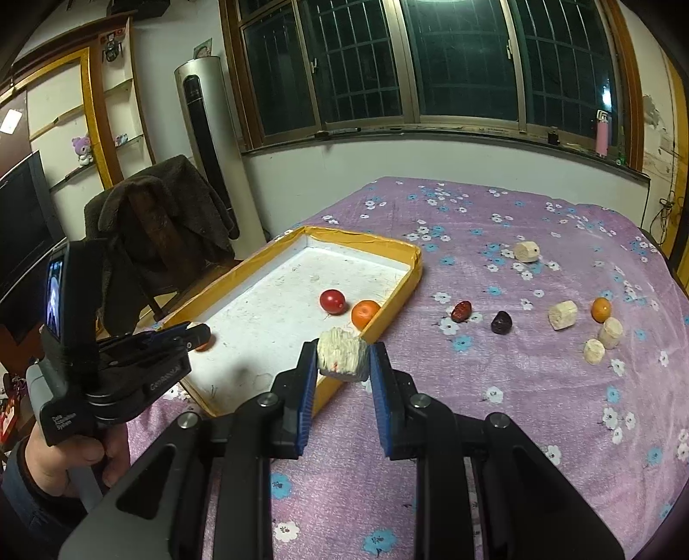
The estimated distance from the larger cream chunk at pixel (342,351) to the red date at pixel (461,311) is 20.9 cm.
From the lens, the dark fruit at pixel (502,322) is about 24.2 cm away.
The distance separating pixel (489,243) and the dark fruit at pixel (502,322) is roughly 19.8 cm.
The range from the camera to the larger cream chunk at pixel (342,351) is 10.6 cm.
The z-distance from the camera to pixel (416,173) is 129.0 cm.
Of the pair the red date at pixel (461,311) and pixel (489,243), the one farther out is pixel (489,243).
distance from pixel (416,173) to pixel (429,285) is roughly 115.8 cm
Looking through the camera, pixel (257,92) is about 158.3 cm away.
